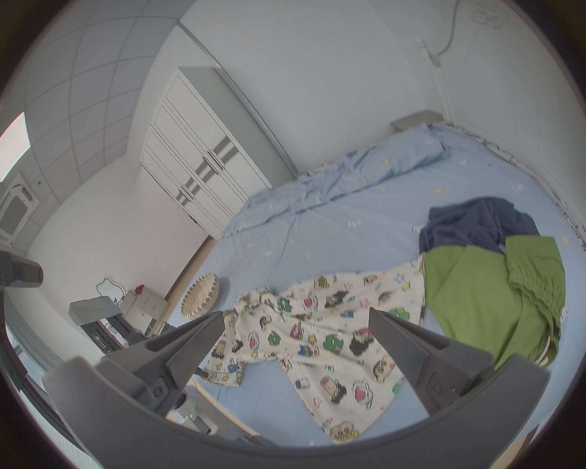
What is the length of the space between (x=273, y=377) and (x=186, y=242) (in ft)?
11.727

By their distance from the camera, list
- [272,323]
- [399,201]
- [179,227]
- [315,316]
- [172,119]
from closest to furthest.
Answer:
[315,316]
[272,323]
[399,201]
[172,119]
[179,227]

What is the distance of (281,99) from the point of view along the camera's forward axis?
127.2cm

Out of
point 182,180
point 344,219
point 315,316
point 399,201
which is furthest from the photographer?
point 182,180

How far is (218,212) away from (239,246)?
1229 mm

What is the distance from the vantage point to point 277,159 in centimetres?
166.5

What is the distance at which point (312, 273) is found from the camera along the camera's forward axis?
0.499m

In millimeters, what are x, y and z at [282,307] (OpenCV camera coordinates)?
(-28, 198, 407)

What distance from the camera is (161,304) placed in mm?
2187

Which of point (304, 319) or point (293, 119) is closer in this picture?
point (304, 319)

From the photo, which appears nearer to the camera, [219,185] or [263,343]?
[263,343]

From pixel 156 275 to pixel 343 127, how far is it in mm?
3797

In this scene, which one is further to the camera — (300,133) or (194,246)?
(194,246)

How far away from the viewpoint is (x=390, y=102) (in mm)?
1012

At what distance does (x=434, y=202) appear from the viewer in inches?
15.45

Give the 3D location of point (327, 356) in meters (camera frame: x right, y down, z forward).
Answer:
(0.075, 0.261, 0.283)

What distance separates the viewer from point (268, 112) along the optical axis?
1395 millimetres

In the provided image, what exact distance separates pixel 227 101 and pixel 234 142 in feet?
1.599

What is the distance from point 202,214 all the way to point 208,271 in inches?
56.15

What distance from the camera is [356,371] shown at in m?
0.233

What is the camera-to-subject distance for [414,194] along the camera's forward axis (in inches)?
18.41

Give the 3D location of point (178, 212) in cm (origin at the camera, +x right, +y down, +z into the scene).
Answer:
(-249.8, -47.6, 296.8)

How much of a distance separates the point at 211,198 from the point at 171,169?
66.4 centimetres
